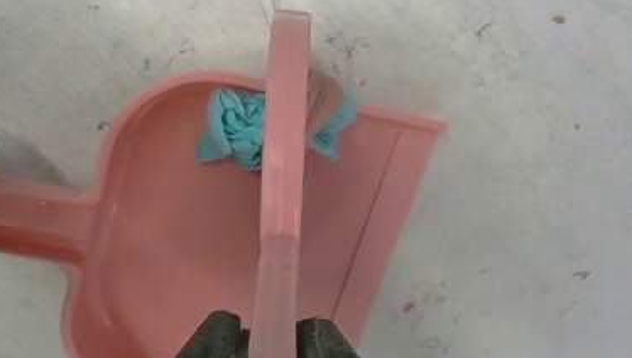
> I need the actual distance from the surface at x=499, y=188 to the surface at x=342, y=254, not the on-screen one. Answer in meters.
0.070 meters.
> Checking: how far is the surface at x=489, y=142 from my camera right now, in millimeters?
303 millimeters.
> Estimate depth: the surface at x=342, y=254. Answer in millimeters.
308 millimeters.
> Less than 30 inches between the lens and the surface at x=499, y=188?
Yes.
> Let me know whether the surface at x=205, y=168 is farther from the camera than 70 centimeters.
No.
